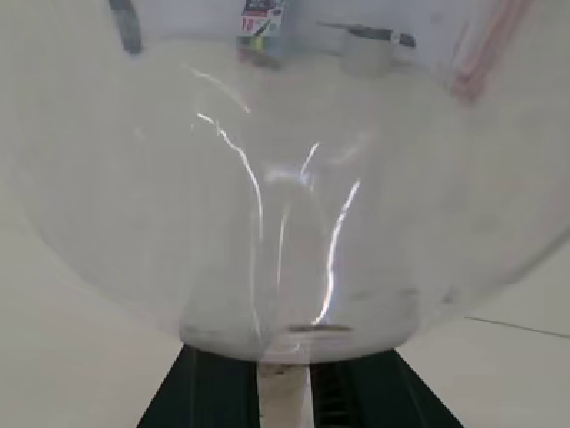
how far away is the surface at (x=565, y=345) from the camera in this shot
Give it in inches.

8.4 inches.

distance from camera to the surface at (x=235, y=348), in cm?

7.5 centimetres from the camera.

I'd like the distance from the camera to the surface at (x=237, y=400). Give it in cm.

About 6.7 centimetres from the camera.

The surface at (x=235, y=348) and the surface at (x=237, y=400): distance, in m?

Straight line: 0.009 metres.

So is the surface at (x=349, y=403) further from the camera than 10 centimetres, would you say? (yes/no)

no

